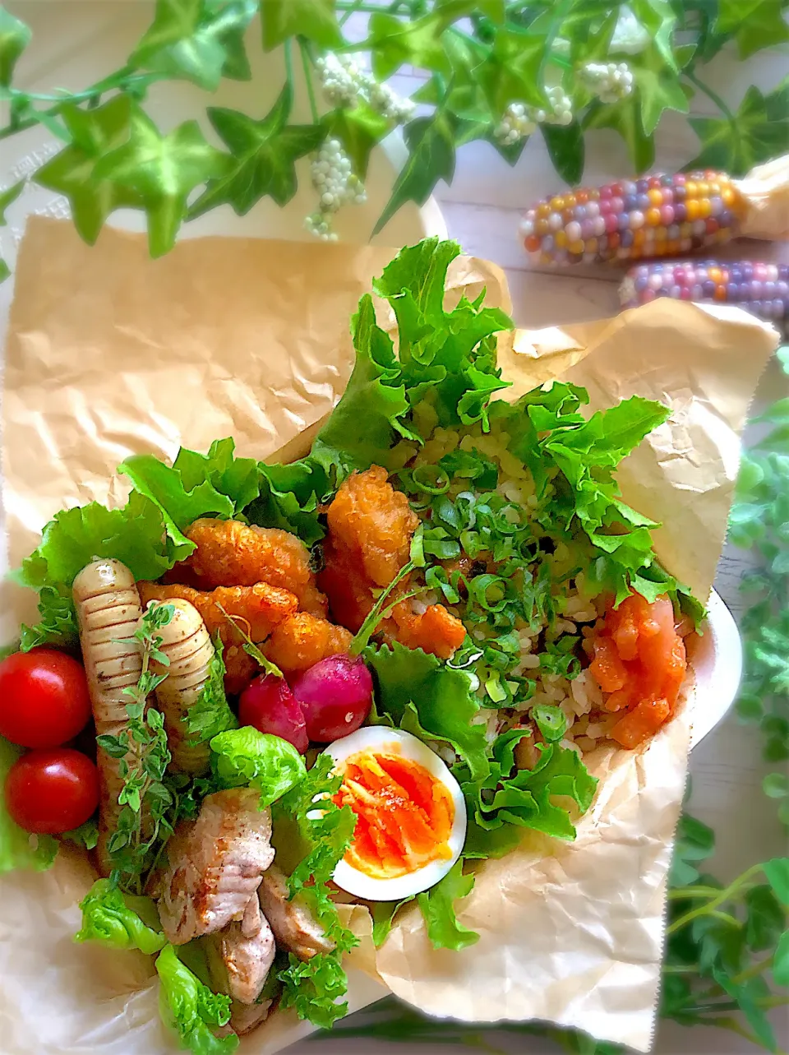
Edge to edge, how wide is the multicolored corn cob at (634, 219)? ~3.0 centimetres.
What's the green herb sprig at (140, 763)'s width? ~2.2 centimetres.
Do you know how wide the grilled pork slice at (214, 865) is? ~2.9 centimetres.
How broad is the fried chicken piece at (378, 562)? ~3.0 centimetres.
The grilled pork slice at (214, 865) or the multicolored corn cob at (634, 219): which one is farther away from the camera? The multicolored corn cob.
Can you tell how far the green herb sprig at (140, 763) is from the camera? ~38.6 centimetres.
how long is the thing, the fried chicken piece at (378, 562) ~6.4 centimetres.
